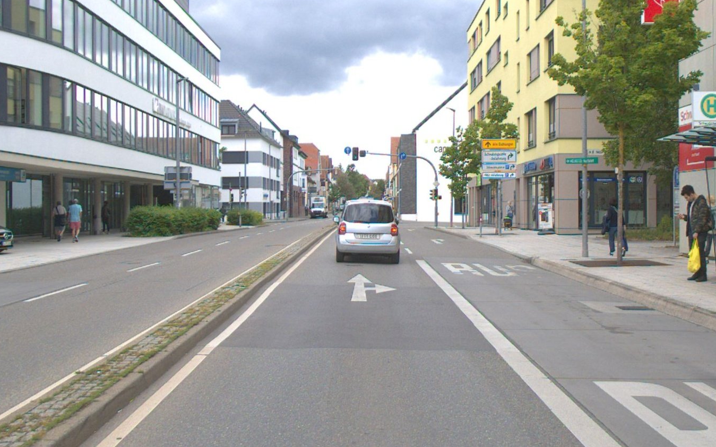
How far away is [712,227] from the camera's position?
50.1ft

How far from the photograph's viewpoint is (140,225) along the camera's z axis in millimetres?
42265

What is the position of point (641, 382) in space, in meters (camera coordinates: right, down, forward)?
(2.49, 1.33, 7.47)

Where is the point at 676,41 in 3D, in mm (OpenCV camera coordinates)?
(6952, -3787, 18310)

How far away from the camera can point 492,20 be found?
193 feet

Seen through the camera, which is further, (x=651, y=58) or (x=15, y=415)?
(x=651, y=58)

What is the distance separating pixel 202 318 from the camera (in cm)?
1033

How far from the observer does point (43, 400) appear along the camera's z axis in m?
6.11

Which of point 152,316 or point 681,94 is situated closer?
point 152,316

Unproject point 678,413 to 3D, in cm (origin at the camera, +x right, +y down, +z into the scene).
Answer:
(238, 135, 631)

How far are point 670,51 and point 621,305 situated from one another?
24.9ft

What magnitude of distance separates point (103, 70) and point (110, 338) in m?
37.2

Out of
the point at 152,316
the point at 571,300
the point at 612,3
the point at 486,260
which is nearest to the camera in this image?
the point at 152,316

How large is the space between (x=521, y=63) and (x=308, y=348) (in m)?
40.8

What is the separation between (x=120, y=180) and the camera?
47.8 m

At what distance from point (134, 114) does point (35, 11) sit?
387 inches

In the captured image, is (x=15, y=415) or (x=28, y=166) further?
(x=28, y=166)

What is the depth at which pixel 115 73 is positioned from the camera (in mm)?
47188

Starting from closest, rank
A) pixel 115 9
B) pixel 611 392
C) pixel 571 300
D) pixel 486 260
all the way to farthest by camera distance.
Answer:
pixel 611 392 < pixel 571 300 < pixel 486 260 < pixel 115 9

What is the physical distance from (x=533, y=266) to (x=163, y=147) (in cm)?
4103

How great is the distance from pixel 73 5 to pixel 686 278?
33503 mm

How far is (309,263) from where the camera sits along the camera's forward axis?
21.6m

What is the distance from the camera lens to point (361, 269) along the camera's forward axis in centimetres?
1985
